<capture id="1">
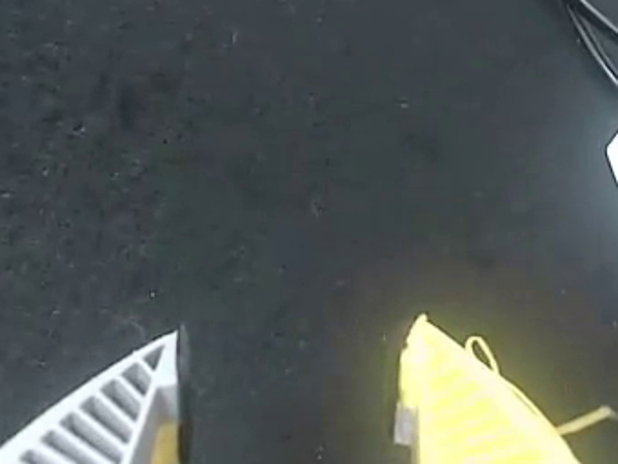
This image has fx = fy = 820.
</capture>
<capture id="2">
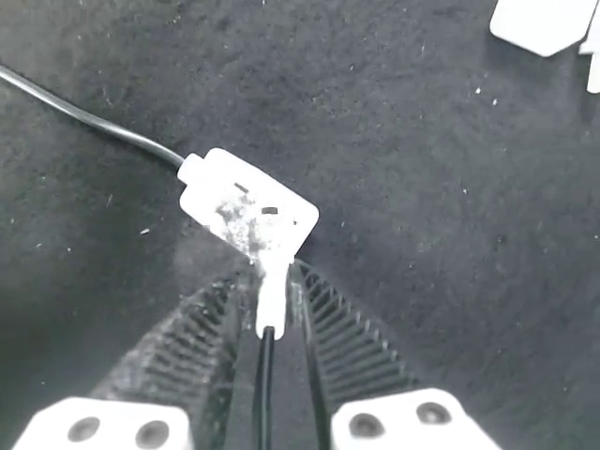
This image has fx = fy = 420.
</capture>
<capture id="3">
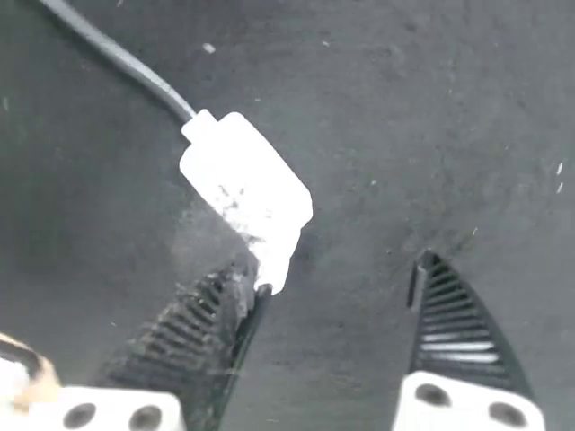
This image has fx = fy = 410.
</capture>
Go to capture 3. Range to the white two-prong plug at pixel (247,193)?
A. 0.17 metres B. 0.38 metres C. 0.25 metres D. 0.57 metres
A
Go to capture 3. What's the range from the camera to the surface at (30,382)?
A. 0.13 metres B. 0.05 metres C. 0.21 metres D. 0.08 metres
C
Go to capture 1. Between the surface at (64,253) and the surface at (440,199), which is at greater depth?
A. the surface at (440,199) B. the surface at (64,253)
A
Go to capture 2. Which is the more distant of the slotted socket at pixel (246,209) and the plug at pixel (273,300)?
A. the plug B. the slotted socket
B
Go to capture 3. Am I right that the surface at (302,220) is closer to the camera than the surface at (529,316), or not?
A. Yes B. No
A
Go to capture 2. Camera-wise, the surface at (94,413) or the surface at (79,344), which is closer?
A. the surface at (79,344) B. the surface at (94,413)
B
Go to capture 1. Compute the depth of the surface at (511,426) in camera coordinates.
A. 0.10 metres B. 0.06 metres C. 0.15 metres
A
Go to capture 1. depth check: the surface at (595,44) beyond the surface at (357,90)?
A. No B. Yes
B
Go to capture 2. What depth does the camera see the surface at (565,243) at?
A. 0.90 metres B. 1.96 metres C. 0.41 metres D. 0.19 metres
D
